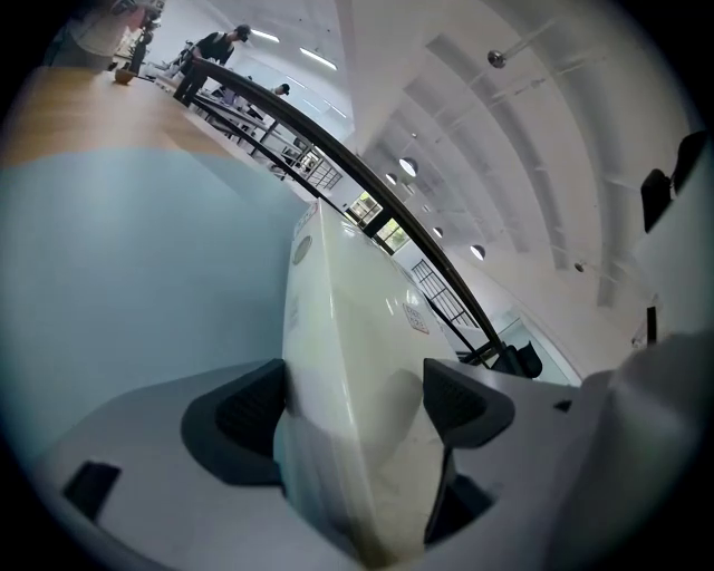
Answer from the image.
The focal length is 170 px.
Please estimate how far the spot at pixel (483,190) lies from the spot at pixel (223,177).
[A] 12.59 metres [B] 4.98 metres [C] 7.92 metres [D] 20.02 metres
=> [B] 4.98 metres
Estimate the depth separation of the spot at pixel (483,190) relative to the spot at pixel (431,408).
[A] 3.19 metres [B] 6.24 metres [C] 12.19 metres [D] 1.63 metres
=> [A] 3.19 metres
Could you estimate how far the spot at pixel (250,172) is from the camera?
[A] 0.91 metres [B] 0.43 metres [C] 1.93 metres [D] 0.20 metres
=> [B] 0.43 metres
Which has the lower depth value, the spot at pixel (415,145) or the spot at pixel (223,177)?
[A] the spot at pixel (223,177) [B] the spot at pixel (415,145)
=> [A] the spot at pixel (223,177)
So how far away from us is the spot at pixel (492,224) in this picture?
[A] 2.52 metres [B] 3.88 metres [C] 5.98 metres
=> [B] 3.88 metres
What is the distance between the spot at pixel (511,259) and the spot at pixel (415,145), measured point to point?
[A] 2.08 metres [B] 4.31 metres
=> [B] 4.31 metres
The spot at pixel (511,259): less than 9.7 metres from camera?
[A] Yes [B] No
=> [A] Yes
